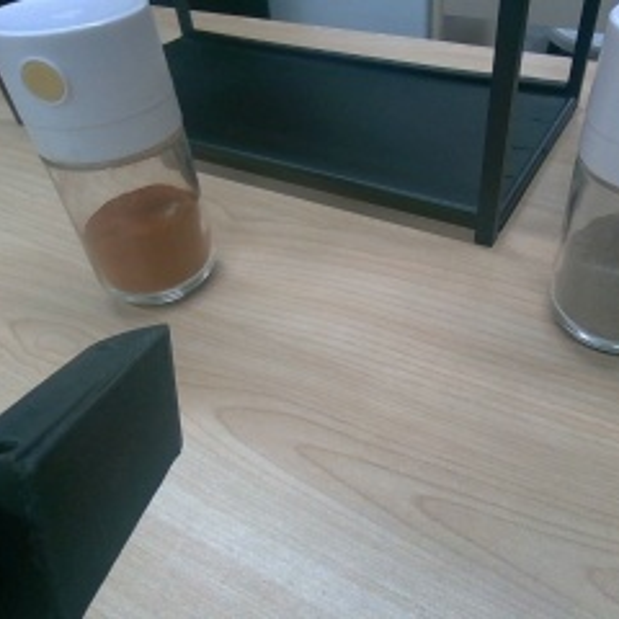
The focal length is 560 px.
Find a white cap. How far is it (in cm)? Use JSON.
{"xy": [76, 47], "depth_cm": 17.6}
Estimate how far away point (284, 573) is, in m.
0.169
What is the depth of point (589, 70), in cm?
46.4
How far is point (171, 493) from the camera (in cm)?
18.8
